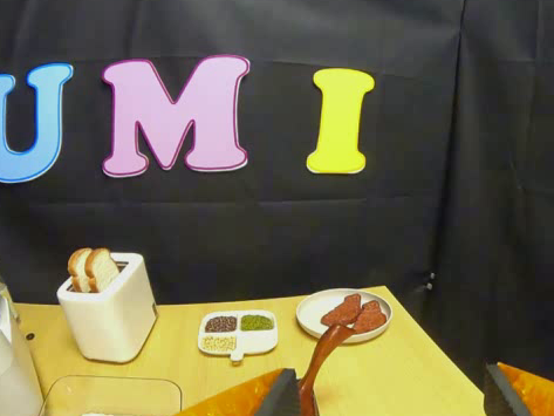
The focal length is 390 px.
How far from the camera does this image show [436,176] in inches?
39.26

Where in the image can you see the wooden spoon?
[327, 348]

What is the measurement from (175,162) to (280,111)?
11.31 inches

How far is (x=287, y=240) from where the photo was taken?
0.962 m

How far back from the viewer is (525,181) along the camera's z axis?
29.50 inches

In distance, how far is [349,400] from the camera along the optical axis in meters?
0.488

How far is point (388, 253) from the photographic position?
1.024 meters

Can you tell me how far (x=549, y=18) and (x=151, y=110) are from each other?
1009mm

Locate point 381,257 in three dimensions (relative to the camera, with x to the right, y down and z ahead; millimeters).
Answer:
(291, 159, 1022)

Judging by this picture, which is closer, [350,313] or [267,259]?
[350,313]

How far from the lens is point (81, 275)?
23.88 inches

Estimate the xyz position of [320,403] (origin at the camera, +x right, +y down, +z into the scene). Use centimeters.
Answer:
(4.4, 33.0, 49.0)

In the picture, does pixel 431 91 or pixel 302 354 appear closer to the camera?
pixel 302 354

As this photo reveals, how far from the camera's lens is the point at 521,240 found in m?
0.763

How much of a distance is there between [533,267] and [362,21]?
0.847 m

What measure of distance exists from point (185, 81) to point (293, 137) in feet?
1.021

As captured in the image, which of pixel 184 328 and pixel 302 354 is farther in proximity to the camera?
pixel 184 328

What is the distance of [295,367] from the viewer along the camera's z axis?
0.589m
